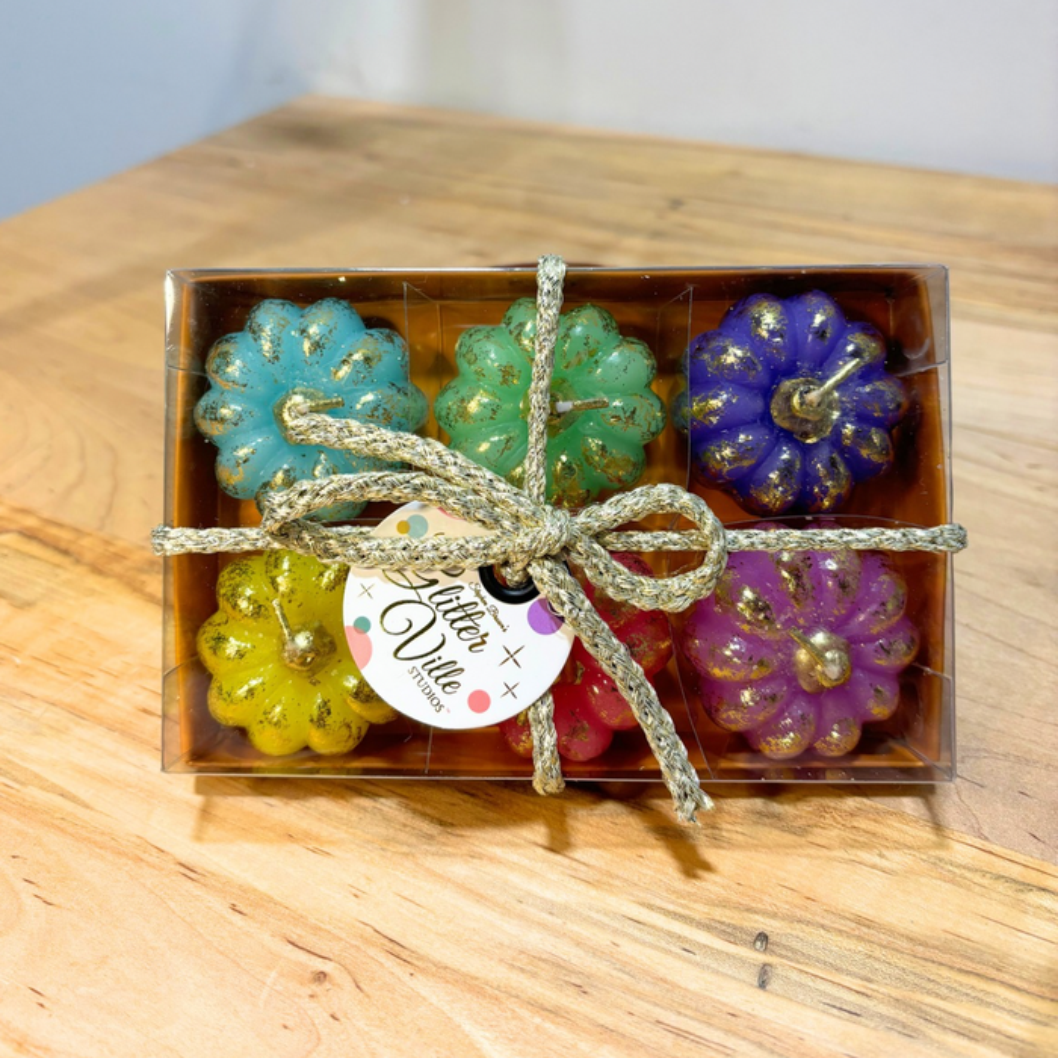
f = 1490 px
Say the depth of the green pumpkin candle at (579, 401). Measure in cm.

Around 29.0 cm.

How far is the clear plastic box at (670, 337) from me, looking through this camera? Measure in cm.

Roughly 30.7 cm from the viewpoint.

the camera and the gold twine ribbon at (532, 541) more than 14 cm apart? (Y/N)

Y

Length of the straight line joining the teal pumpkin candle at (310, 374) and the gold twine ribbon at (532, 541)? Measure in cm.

Best guess: 6.0 cm.

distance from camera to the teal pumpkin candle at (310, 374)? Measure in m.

Somewhere near 0.296 m.

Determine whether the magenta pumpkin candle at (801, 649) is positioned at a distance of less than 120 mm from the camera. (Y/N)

N

